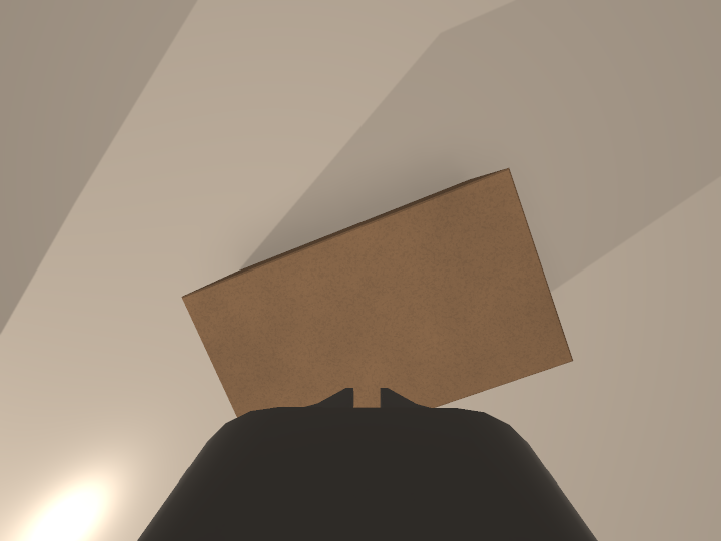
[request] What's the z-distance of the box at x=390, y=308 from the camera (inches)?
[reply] I'd estimate 7.3 inches.
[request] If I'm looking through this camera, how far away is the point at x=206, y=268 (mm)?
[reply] Roughly 267 millimeters.
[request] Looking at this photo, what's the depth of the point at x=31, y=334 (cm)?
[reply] The camera is 28.0 centimeters from the point at x=31, y=334.
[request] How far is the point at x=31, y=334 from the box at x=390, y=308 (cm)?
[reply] Close to 26.1 centimeters.
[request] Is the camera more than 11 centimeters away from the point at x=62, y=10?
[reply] Yes
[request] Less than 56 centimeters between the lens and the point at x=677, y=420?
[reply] Yes
